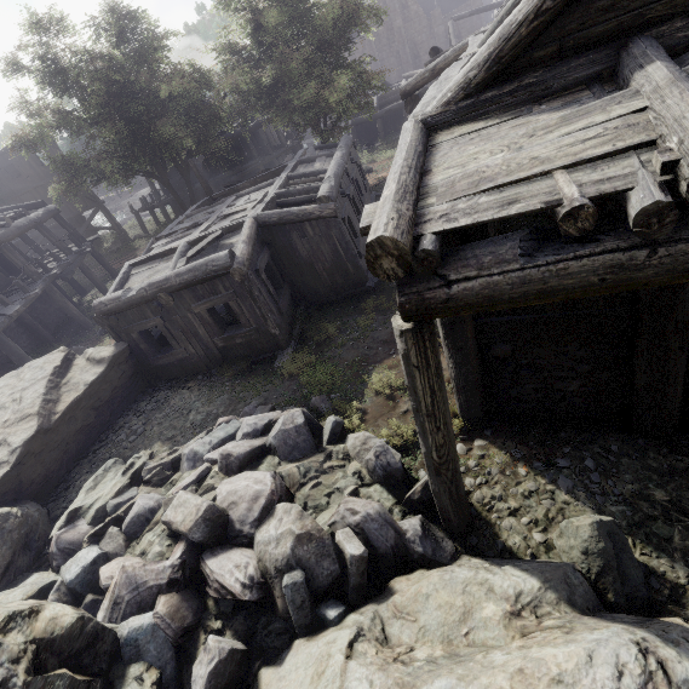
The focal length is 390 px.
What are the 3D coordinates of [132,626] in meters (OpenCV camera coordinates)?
(-2.53, 3.38, 4.75)

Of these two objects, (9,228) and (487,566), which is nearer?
(487,566)

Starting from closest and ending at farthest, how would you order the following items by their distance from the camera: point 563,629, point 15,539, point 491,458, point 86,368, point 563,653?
point 563,653
point 563,629
point 491,458
point 15,539
point 86,368

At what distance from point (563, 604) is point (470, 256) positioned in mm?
3438

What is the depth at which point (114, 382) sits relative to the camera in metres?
10.9

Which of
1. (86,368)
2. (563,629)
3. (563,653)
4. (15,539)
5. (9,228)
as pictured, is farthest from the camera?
(9,228)

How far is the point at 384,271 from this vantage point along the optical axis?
339 centimetres

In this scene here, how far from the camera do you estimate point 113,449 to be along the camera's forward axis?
10.0 m

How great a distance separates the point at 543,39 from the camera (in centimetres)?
379

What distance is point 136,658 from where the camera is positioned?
4645 millimetres

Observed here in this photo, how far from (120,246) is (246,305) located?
26.0 meters

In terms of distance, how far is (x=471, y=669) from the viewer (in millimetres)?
3152

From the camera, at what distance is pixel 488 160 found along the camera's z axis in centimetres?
353

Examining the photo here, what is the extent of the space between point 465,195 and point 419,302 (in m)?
1.01

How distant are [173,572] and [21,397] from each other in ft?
24.6

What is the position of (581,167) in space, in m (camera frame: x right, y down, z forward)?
(1.84, -1.37, 2.93)

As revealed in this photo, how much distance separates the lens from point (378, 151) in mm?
30797

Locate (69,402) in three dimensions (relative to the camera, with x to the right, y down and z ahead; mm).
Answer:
(-6699, 1411, 9641)

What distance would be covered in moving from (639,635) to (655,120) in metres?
3.85

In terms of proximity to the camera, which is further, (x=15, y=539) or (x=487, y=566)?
(x=15, y=539)

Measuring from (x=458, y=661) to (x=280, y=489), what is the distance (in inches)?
122

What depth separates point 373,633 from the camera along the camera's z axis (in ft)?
13.6

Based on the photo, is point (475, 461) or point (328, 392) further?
point (328, 392)
